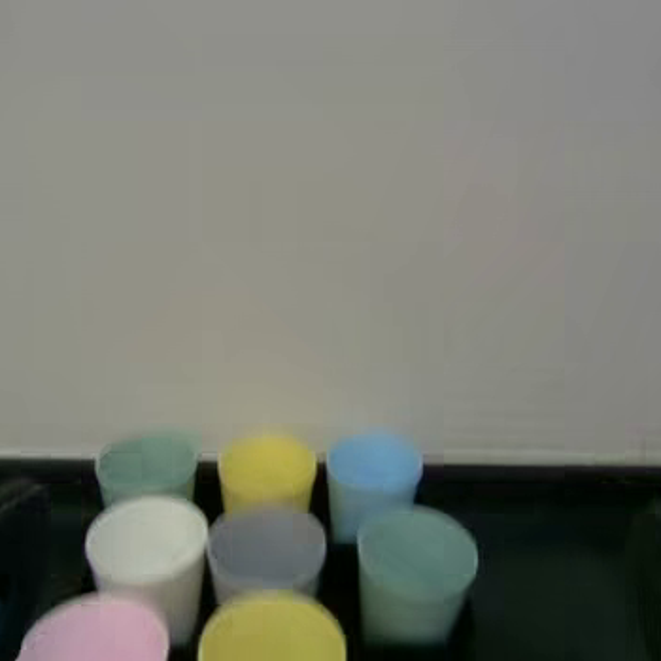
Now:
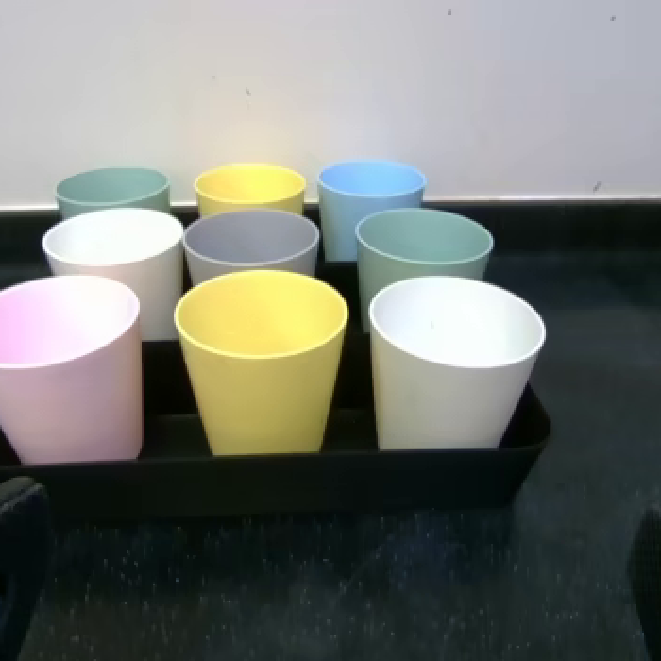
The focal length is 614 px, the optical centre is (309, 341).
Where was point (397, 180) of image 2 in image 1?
[397, 469]
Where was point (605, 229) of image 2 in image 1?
[587, 490]
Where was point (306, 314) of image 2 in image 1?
[311, 645]
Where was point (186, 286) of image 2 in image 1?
[206, 578]
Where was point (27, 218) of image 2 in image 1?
[65, 464]
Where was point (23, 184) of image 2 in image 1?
[65, 435]
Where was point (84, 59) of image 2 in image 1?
[129, 345]
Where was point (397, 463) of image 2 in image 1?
out of view
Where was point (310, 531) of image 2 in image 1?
out of view
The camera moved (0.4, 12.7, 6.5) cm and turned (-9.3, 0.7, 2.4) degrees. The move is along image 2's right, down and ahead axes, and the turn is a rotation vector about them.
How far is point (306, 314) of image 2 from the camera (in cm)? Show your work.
Match in image 1: (311, 645)
Lens distortion: small
Without the rotation = (311, 645) rotated by (9.3, -0.7, -2.4) degrees = (314, 529)
Shift in y = 529 - 314 = 215 px
Pixels from centre = 529 - 341 = 188 px
Depth = (focal length * move down - pixels from centre * move ahead) / shift = (614 * 12.7 - 188 * 6.5) / 215 = (7797.8 - 1222) / 215 = 6575.8 / 215 = 30.6 cm
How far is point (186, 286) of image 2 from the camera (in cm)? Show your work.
Match in image 1: (206, 578)
Lens distortion: small
Without the rotation = (206, 578) rotated by (9.3, -0.7, -2.4) degrees = (211, 474)
Shift in y = 474 - 286 = 188 px
Pixels from centre = 474 - 341 = 133 px
Depth = (focal length * move down - pixels from centre * move ahead) / shift = (614 * 12.7 - 133 * 6.5) / 188 = (7797.8 - 864.5) / 188 = 6933.3 / 188 = 36.9 cm
